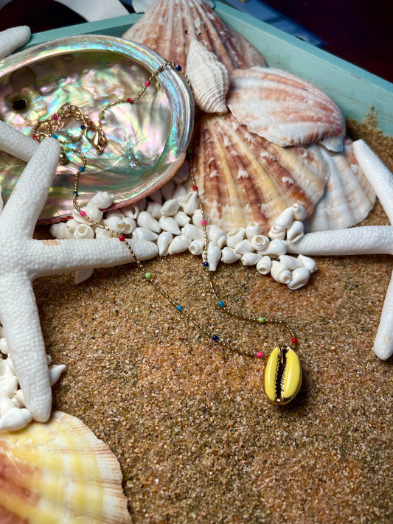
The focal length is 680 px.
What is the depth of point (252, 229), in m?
0.256
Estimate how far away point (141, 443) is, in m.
0.219
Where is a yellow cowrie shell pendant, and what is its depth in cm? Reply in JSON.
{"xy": [282, 375], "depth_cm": 22.6}
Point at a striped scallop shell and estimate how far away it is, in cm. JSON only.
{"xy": [251, 175], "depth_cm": 25.8}
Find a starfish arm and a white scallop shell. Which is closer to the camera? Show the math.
Starfish arm: pixel (83, 254), depth: about 23.5 cm
White scallop shell: pixel (284, 108), depth: about 26.1 cm
Compare the depths: 23.5 < 26.1
Answer: starfish arm
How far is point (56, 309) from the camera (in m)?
0.243
